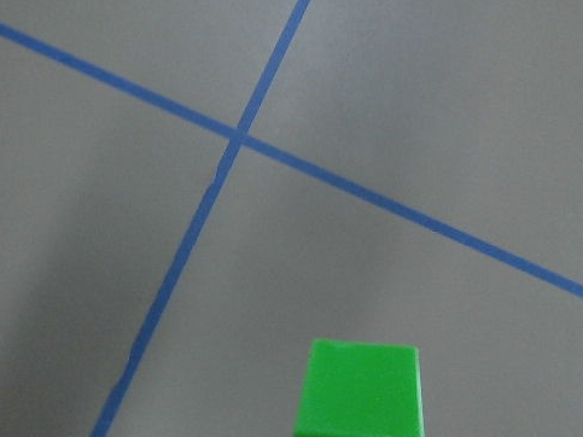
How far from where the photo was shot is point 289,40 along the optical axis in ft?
1.547

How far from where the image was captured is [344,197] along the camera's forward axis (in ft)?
1.481

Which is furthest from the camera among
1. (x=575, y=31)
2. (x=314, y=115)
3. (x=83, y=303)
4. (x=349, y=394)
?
(x=575, y=31)

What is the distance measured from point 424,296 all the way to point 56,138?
310mm

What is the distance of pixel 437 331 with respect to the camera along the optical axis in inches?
17.37

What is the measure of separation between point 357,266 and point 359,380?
11.67 inches

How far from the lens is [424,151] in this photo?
1.541ft

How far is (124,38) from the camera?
45.1cm

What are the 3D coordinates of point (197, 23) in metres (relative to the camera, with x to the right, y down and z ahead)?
(-0.078, -0.162, 0.462)

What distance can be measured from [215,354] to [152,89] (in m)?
0.212

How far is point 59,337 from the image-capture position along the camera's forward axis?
1.310 feet

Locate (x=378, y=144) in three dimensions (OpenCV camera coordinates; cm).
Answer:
(7.3, -6.2, 46.5)

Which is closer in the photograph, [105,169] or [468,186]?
[105,169]

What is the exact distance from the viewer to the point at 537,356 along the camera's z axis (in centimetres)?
44.9

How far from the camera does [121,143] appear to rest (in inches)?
17.05

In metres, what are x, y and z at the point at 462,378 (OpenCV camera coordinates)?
(0.134, 0.125, 0.437)

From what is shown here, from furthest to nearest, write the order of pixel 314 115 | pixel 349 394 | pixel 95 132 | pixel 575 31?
pixel 575 31
pixel 314 115
pixel 95 132
pixel 349 394

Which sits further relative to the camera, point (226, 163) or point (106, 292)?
point (226, 163)

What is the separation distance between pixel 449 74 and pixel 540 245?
0.168 m

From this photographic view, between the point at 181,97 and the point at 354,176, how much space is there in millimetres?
153

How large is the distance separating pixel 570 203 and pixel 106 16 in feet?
1.384

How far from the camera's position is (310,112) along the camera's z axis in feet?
1.513

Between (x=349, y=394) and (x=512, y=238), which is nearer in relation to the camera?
(x=349, y=394)
